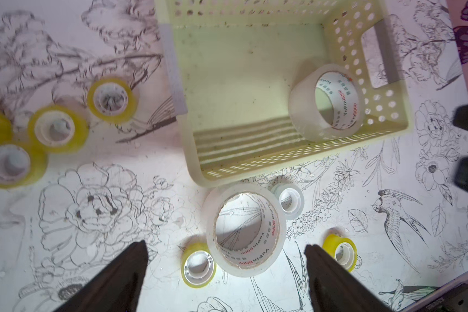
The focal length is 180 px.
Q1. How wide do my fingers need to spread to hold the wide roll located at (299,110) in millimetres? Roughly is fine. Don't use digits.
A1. One hundred four millimetres.

